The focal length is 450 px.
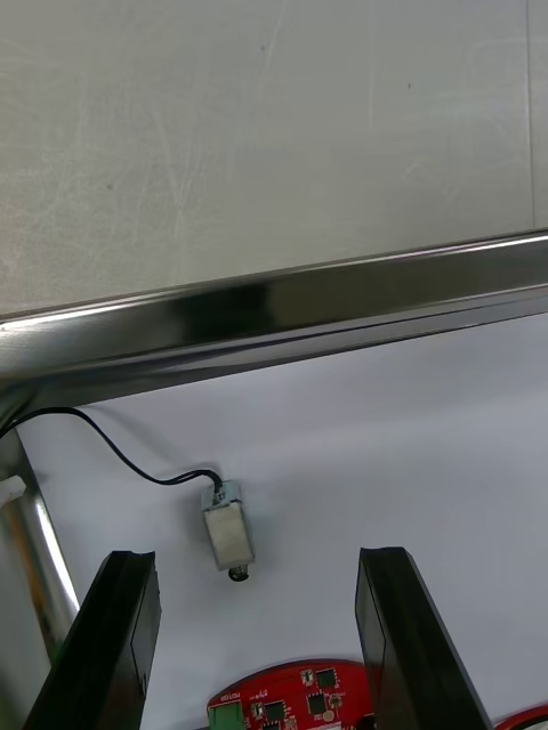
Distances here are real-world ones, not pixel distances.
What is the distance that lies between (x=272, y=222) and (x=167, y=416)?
2.28 inches

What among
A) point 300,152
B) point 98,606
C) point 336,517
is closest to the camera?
point 98,606

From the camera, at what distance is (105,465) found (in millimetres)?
121

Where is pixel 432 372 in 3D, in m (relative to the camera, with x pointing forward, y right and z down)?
(0.126, 0.048, 0.005)

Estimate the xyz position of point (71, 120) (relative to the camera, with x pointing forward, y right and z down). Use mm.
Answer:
(105, -45, -55)

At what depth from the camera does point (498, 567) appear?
0.143 metres

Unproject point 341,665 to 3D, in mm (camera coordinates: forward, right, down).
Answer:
(143, 25, 101)

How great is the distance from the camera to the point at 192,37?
4.07 inches

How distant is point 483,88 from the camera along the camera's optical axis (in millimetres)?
113

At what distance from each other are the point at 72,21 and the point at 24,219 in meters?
0.046

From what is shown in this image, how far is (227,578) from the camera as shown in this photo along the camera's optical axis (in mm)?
133

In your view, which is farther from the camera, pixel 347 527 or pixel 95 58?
pixel 347 527

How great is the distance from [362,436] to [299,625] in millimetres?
65

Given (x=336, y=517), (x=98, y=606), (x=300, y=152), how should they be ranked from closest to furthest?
(x=98, y=606) → (x=300, y=152) → (x=336, y=517)

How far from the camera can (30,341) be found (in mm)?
85

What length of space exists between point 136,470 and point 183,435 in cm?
1.6

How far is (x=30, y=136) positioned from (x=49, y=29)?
0.077ft

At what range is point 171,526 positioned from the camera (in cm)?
12.7

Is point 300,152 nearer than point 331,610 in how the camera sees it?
Yes

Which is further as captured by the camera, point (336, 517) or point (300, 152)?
point (336, 517)

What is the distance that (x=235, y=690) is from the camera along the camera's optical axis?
141 mm

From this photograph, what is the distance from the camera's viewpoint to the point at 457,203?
0.119 metres

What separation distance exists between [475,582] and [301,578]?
0.058 meters
